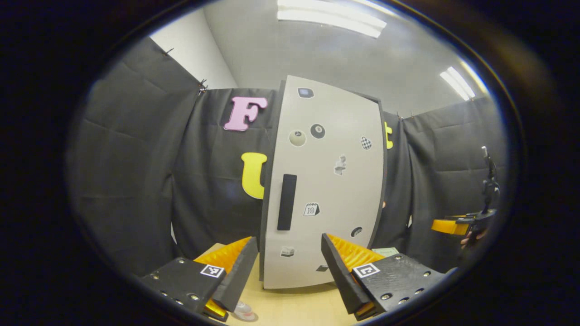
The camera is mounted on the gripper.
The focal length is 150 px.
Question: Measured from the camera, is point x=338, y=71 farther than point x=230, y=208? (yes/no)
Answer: Yes

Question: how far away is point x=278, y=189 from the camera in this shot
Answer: 0.198 m

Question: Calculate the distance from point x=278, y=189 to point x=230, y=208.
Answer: 0.275 m

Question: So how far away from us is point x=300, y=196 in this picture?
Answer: 0.201 m

